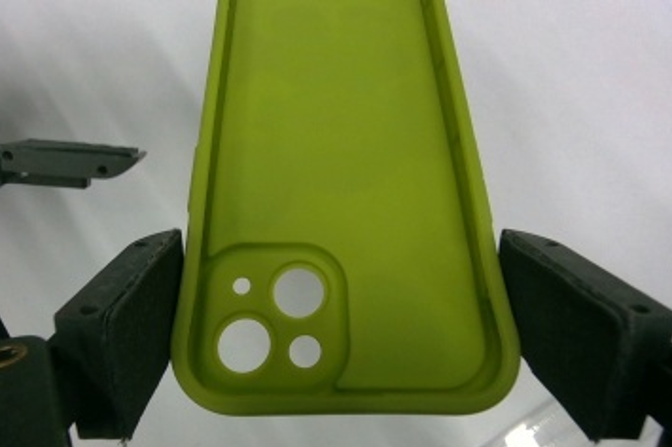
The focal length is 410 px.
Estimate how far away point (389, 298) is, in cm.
8.8
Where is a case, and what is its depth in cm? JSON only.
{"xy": [339, 171], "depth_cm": 10.0}
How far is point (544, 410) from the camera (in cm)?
20.1
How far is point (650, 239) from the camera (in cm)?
21.5
